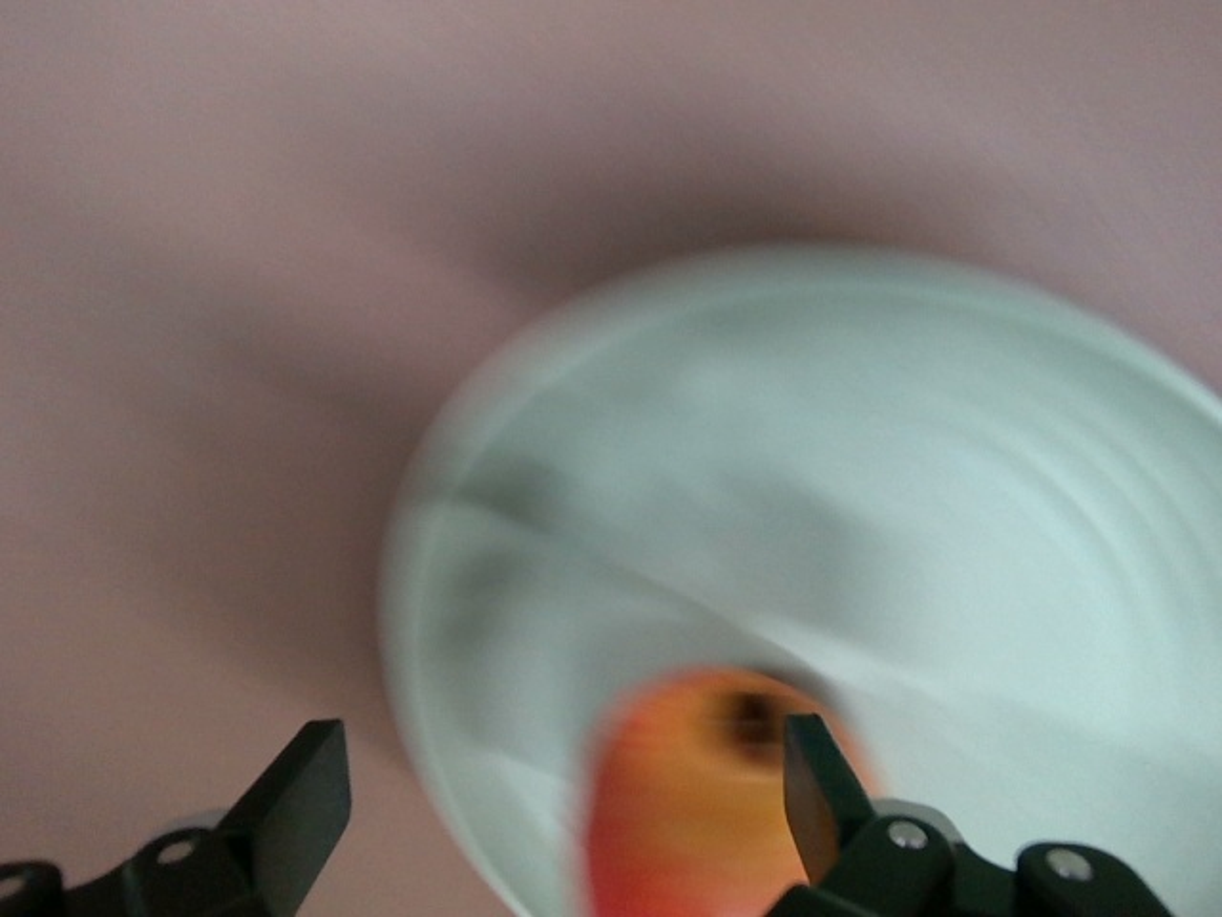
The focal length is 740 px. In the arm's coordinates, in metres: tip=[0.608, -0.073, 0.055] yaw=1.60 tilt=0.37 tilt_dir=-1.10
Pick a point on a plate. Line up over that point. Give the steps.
Plate: at (892, 476)
Spot straight below the gripper: (635, 624)
Gap right in the picture ≈ 0.065 m
Gap up in the picture ≈ 0.049 m
Picture right, in the arm's axes = (cos(yaw), sin(yaw)) = (cos(1.60), sin(1.60)) = (-0.029, 1.000)
Picture up, in the arm's axes = (-sin(yaw), cos(yaw)) = (-1.000, -0.029)
Move = gap right * picture right + gap up * picture up = 0.065 * (-0.029, 1.000) + 0.049 * (-1.000, -0.029) = (-0.051, 0.064) m
New position = tip + move = (0.608, -0.073) + (-0.051, 0.064) = (0.557, -0.009) m
Length of the move = sqrt((-0.051)^2 + 0.064^2) = 0.082 m
Lined up before the move (within 0.02 m)? 0.082 >= 0.02, so no
